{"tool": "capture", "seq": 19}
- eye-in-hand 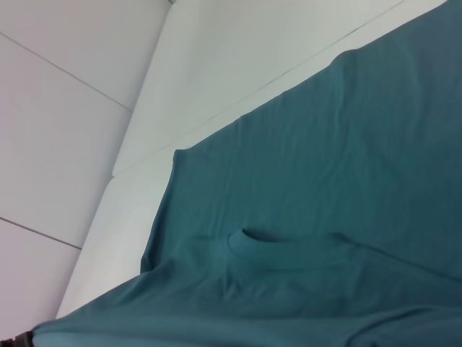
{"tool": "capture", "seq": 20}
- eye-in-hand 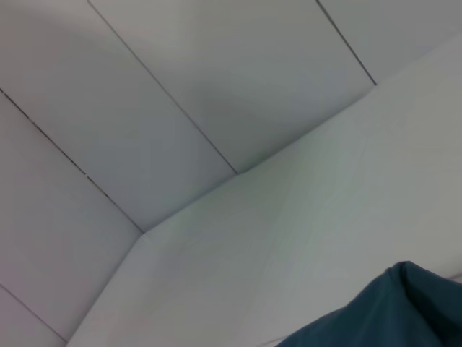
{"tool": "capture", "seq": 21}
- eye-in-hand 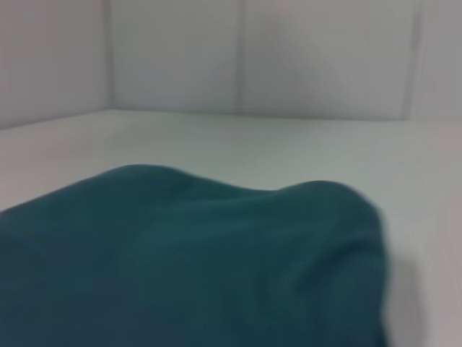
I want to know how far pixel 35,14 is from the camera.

Around 979 millimeters.

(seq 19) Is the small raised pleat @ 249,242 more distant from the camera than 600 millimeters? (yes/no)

No.

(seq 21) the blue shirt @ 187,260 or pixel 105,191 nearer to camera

The blue shirt @ 187,260.

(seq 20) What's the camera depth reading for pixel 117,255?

Around 1195 millimeters.

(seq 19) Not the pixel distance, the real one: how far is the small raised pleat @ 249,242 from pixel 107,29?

Around 895 millimeters.

